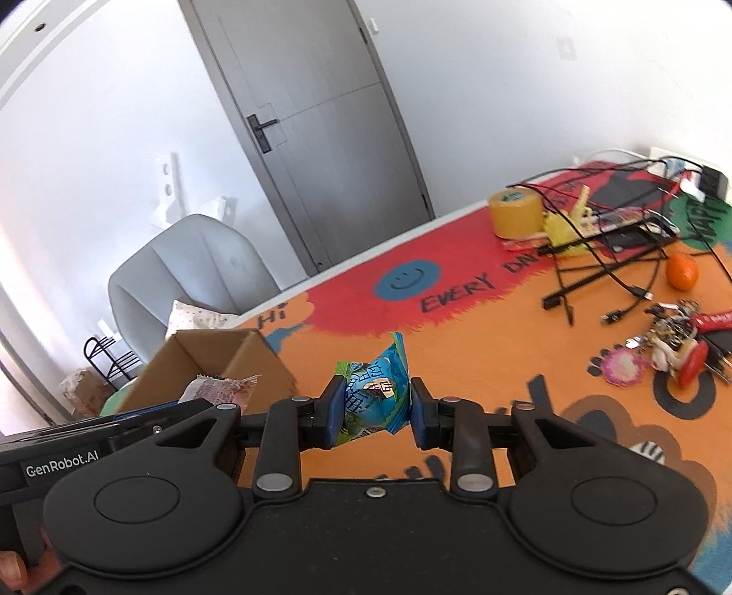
<question>Which one's further back, pixel (116, 358) or pixel (589, 337)?</question>
<answer>pixel (116, 358)</answer>
<question>How far off is pixel (212, 145) from whoever took this picture?</question>
<answer>roughly 5.1 ft</answer>
<question>the depth at pixel (168, 290)?</question>
<answer>roughly 2.8 ft</answer>
<question>I'm trying to figure out if pixel (304, 215) or pixel (560, 287) is closer to the camera. Which?</question>
<answer>pixel (560, 287)</answer>
<question>Could you check if pixel (440, 145) is closer to the camera than 9 ft?</question>
<answer>yes</answer>
